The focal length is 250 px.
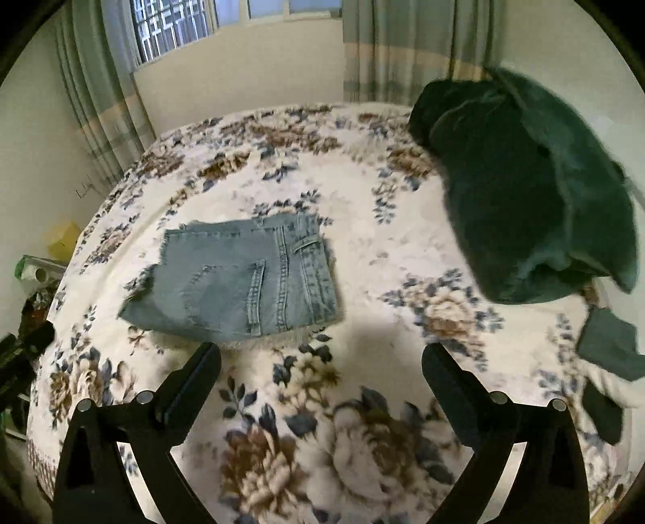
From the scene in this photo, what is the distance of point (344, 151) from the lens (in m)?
0.706

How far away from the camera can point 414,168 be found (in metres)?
0.647

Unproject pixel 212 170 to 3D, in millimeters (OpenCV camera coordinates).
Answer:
(-350, -332, 702)

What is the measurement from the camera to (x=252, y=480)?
10.22 inches

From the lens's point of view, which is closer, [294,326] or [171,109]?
[294,326]

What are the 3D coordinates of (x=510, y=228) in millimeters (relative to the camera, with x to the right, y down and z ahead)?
(324, -76, 328)

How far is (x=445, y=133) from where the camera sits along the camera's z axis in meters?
0.496

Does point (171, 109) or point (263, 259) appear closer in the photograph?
point (263, 259)

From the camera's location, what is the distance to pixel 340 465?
0.910ft

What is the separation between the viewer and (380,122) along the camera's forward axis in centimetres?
83.5

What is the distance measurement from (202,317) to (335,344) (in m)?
0.212

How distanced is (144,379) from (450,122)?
2.873 ft

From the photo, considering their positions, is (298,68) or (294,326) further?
(298,68)

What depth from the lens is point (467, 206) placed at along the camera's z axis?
42.9 centimetres

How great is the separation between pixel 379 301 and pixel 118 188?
1155 millimetres

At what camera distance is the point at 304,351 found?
388mm

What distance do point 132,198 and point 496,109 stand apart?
45.69 inches

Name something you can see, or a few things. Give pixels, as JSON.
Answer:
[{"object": "dark green cushion", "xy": [528, 193]}]
